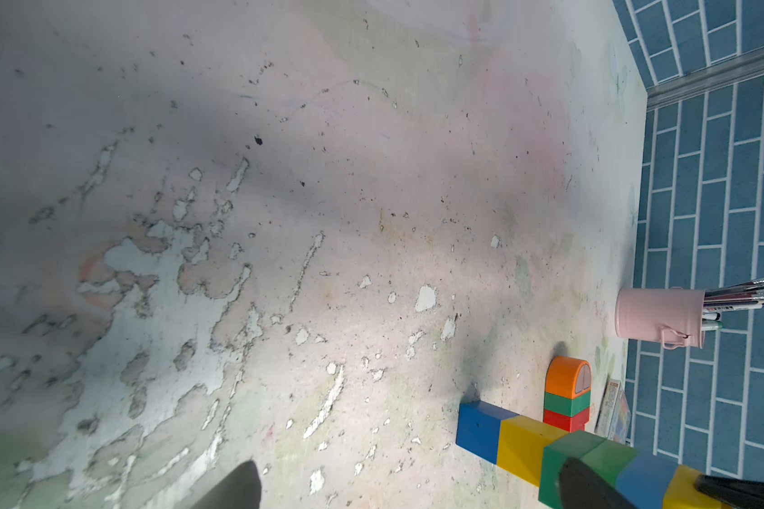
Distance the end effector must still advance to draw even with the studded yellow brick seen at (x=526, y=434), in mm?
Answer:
88 millimeters.
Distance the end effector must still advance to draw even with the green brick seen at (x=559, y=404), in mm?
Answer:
199 millimeters.
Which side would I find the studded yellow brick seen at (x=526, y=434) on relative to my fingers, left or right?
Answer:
Right.
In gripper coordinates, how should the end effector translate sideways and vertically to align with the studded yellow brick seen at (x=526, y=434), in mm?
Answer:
Right by 83 millimeters; down by 95 millimeters.
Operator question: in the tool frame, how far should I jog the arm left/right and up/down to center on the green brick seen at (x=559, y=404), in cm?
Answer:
Right by 17.5 centimeters; down by 18.3 centimeters.
